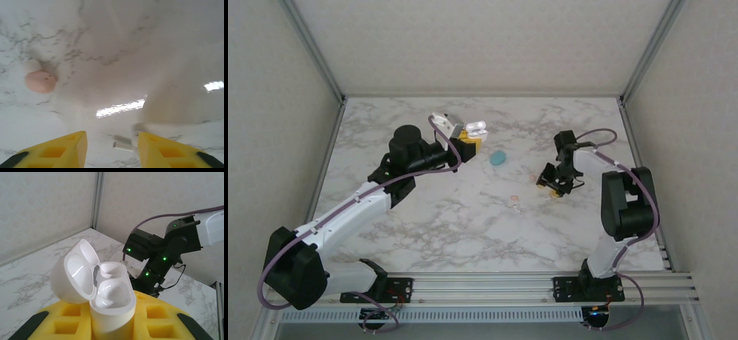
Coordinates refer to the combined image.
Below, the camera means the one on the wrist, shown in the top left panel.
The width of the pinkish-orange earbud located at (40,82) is 0.6 inches.
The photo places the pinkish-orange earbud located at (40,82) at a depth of 3.7 inches.
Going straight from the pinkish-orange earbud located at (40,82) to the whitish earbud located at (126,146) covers 3.3 inches.
